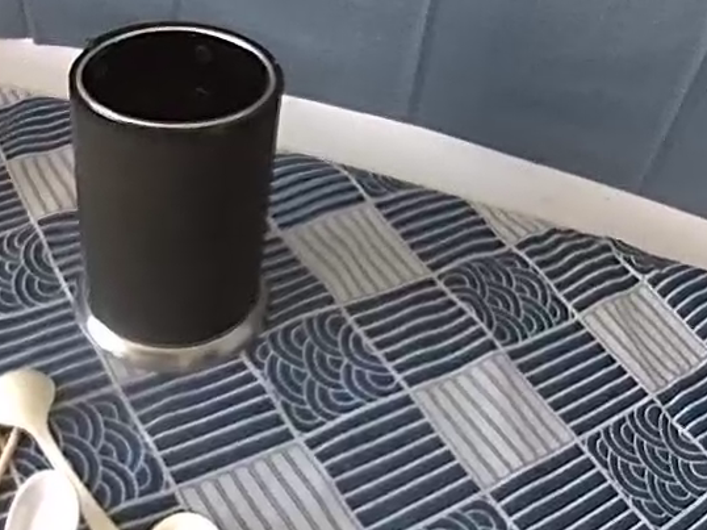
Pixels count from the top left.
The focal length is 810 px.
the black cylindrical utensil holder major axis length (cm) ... 19.4
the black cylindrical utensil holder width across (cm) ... 9.7
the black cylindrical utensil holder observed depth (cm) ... 39.7
